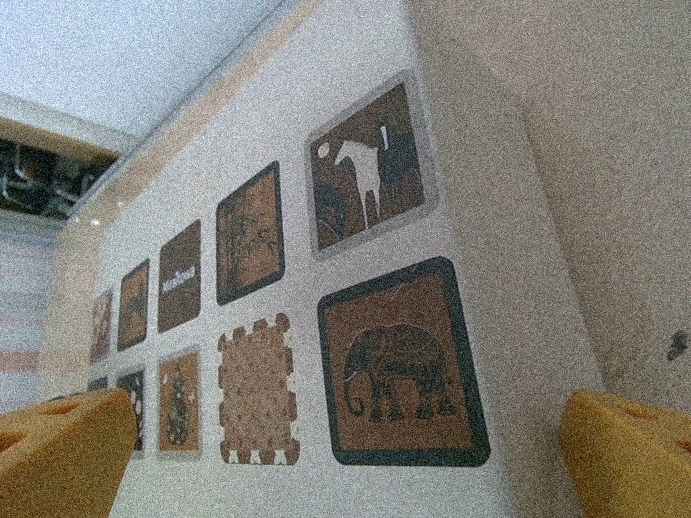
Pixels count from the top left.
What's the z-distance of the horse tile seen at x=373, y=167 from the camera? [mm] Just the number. 102
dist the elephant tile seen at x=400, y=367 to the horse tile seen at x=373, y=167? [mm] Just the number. 46
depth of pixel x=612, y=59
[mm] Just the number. 147
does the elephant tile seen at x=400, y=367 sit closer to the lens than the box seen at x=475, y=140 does Yes
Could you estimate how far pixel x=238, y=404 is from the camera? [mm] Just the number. 127
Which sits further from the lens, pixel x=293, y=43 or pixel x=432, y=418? pixel x=293, y=43
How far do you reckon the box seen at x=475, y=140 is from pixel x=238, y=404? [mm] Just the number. 100
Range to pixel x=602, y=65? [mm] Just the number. 150
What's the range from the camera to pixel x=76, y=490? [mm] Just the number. 77
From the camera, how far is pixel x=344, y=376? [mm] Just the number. 98
